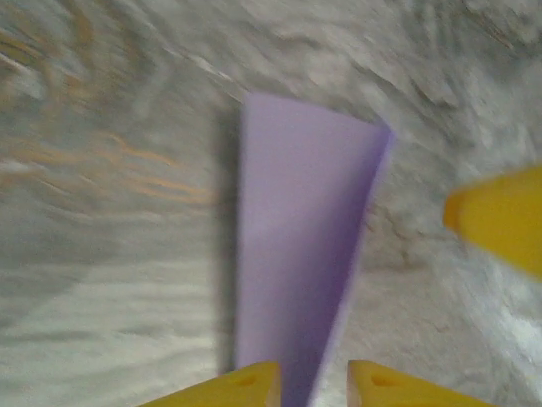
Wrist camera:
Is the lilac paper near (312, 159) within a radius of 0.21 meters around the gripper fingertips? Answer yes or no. Yes
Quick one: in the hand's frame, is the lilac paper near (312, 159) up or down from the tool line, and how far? Up by 0.031 meters
